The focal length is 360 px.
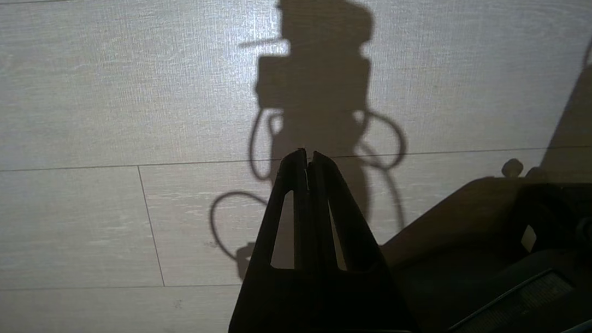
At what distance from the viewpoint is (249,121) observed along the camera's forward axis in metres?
0.438

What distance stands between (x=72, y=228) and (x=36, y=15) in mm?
279

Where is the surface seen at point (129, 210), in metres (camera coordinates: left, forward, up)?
(0.232, 0.475, -0.061)

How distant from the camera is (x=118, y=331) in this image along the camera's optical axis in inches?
21.82

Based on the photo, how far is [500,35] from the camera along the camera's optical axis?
414 millimetres

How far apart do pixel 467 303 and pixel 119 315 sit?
1.652 feet

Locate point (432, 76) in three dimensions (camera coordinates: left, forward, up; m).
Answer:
(-0.160, 0.428, 0.105)

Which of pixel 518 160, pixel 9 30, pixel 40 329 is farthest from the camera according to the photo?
pixel 40 329

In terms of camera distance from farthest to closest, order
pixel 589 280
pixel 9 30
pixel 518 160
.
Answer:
pixel 518 160, pixel 9 30, pixel 589 280

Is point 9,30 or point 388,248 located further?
point 388,248

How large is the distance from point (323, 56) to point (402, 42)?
9.0cm

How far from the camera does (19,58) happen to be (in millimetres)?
402

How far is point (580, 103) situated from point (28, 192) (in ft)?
2.364

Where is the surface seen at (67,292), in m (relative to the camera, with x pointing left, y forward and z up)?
(0.358, 0.525, -0.199)

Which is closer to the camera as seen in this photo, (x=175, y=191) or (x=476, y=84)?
(x=476, y=84)

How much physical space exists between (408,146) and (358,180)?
0.247 ft

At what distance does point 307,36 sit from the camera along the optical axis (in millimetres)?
407

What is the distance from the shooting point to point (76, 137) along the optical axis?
0.437 metres

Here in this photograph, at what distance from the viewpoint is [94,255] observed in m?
0.501

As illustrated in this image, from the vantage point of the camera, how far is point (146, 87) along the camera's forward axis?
1.372 ft

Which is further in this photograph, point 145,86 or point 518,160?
point 518,160

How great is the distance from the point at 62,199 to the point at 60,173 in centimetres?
4.0

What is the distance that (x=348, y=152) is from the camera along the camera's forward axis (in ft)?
1.500
